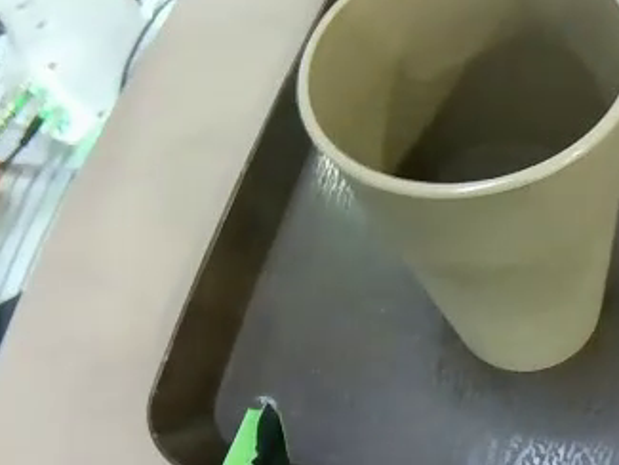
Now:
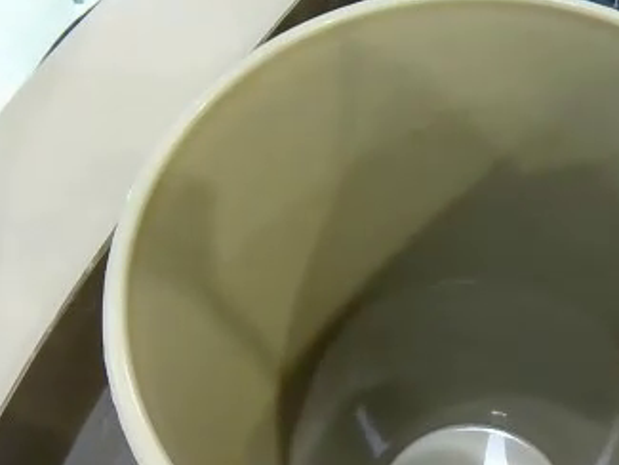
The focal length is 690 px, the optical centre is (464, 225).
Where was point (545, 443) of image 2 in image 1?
hidden
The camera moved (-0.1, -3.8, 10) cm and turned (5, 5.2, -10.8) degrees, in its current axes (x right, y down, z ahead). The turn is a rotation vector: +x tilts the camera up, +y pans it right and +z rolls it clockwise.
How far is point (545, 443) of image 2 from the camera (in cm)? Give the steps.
Same point in image 1: hidden, so can't triangulate
Depth by eye ≈ 16.4 cm
